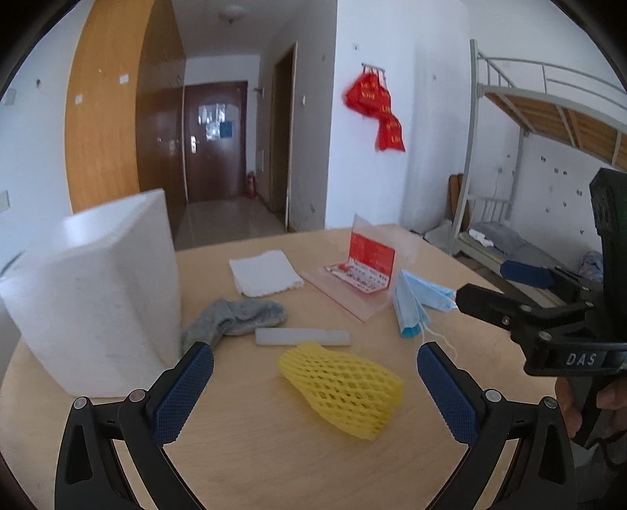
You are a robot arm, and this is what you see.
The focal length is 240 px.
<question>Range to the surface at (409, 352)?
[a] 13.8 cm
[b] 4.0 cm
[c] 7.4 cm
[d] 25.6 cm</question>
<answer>[d] 25.6 cm</answer>
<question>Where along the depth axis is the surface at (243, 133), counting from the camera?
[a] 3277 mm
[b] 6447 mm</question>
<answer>[a] 3277 mm</answer>
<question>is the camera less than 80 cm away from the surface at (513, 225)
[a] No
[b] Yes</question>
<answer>[a] No</answer>
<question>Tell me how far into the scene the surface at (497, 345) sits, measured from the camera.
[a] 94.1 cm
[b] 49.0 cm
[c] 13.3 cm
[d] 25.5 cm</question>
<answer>[d] 25.5 cm</answer>
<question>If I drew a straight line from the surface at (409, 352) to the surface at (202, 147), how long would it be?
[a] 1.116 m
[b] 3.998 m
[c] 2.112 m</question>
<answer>[b] 3.998 m</answer>
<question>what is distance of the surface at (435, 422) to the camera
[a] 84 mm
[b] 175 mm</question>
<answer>[b] 175 mm</answer>
